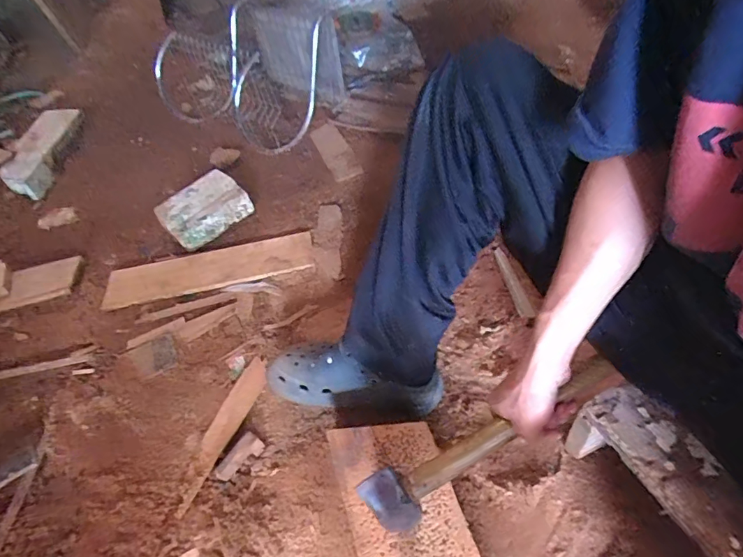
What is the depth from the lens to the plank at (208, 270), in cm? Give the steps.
Edge pixels: (105, 291), (312, 249)
Actual size across the view: about 41.1 cm
Size in the image = sqrt((312 - 105)^2 + (291 - 249)^2) = 211 px
Focal length: about 450 px
Depth = focal length * actual size / size in the image = 450 * 41.1 / 211 = 87.7 cm
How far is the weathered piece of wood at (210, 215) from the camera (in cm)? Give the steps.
Edge pixels: (169, 233), (240, 185)
Actual size across the view: about 17.9 cm
Size in the image = sqrt((240 - 169)^2 + (233 - 185)^2) = 86 px
Depth = focal length * actual size / size in the image = 450 * 17.9 / 86 = 93.7 cm
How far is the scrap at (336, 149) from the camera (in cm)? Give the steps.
Edge pixels: (321, 125), (351, 179)
Actual size across the view: about 14.9 cm
Size in the image = sqrt((351 - 321)^2 + (179 - 125)^2) = 62 px
Depth = focal length * actual size / size in the image = 450 * 14.9 / 62 = 108.1 cm
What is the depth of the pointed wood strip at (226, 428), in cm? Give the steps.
Edge pixels: (265, 367), (175, 515)
Actual size across the view: about 26.2 cm
Size in the image = sqrt((265 - 175)^2 + (515 - 367)^2) = 173 px
Depth = focal length * actual size / size in the image = 450 * 26.2 / 173 = 68.2 cm
